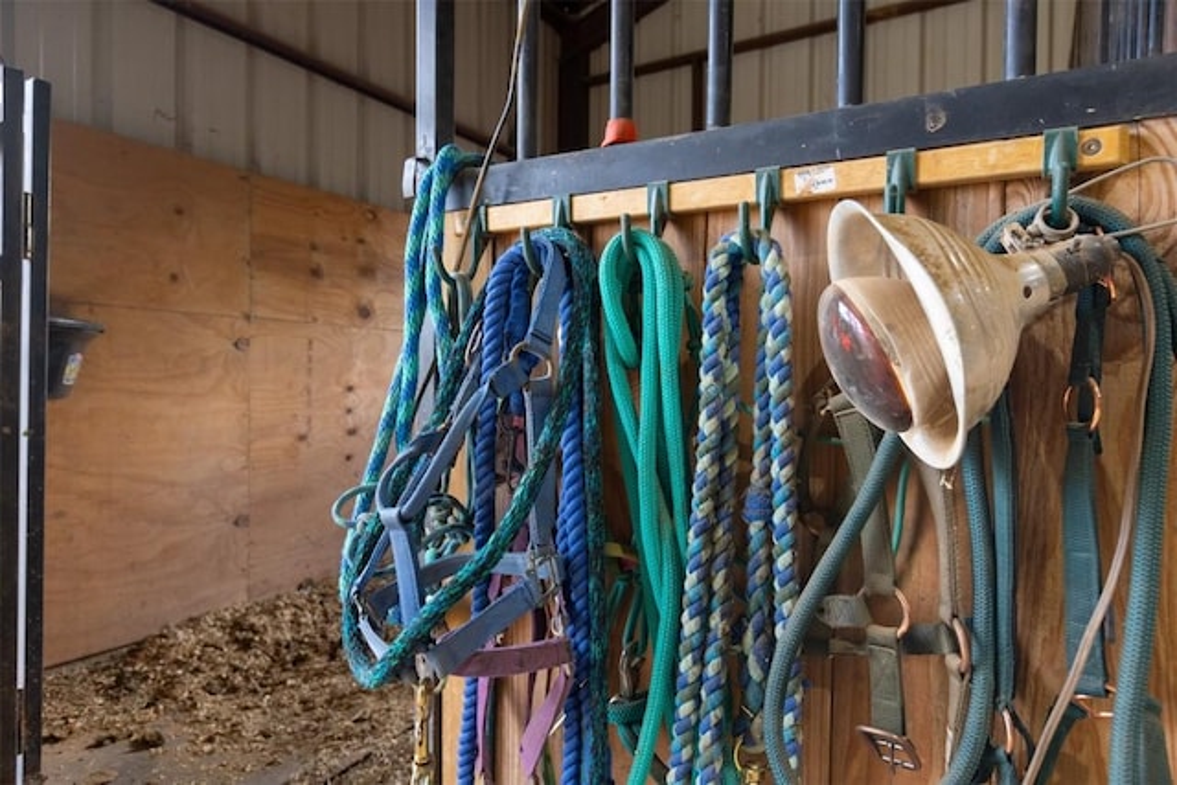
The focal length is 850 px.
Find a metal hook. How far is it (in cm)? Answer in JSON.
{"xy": [1060, 170], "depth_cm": 78.3}
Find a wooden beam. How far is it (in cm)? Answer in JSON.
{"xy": [830, 181], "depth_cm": 90.6}
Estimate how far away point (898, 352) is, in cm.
68.8
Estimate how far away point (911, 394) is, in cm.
68.9
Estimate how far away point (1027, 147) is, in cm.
81.2
